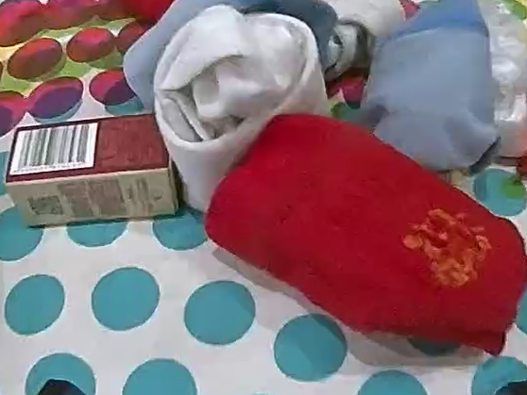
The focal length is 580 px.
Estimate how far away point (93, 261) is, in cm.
20.5
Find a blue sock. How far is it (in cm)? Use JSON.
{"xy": [439, 82], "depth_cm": 19.7}
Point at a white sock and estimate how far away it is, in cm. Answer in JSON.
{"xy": [231, 82], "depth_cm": 16.1}
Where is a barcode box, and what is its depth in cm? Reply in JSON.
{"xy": [90, 172], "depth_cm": 19.1}
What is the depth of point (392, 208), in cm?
16.9
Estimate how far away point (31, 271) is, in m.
0.202
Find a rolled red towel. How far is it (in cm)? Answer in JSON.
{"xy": [373, 233], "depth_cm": 16.6}
